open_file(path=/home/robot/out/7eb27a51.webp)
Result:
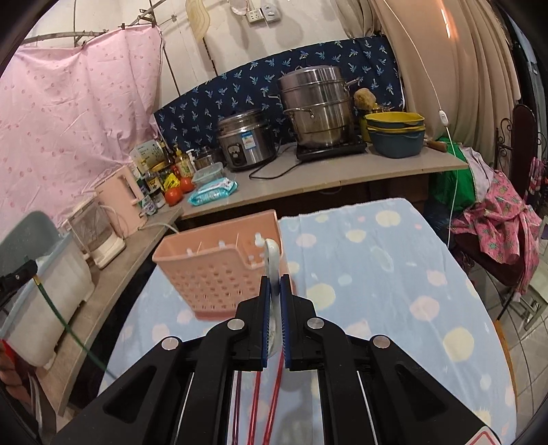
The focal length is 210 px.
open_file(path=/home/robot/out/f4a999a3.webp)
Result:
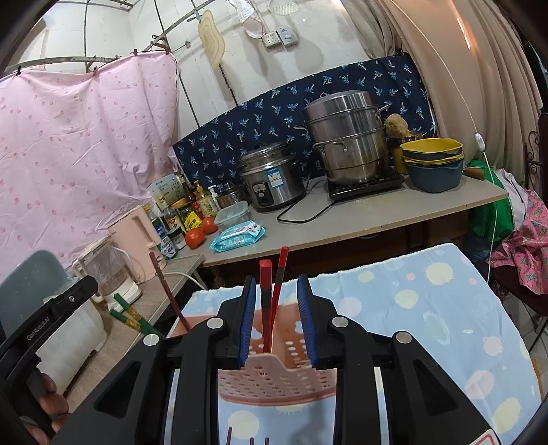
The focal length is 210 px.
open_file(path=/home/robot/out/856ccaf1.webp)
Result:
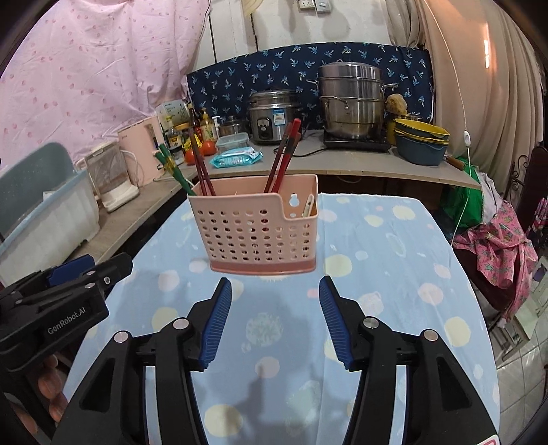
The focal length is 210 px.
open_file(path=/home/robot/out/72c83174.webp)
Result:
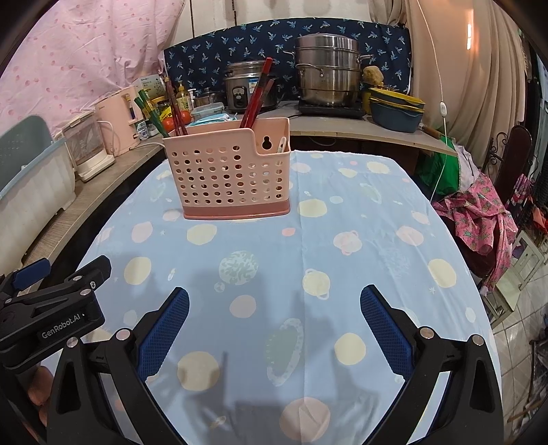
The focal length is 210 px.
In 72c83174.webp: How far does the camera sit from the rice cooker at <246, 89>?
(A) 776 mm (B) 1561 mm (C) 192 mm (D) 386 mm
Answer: A
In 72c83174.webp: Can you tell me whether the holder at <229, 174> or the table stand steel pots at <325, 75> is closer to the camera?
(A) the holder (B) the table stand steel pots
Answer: A
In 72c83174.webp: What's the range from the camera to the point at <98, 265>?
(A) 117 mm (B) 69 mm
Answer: A
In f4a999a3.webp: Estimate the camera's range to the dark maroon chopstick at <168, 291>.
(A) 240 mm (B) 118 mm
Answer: A
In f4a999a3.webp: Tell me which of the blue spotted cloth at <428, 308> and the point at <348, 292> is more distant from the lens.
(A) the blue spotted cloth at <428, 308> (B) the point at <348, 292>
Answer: B
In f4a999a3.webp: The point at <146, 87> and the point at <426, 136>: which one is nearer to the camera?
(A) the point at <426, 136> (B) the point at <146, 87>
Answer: A
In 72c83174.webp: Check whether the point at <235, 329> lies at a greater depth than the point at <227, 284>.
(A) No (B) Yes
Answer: A
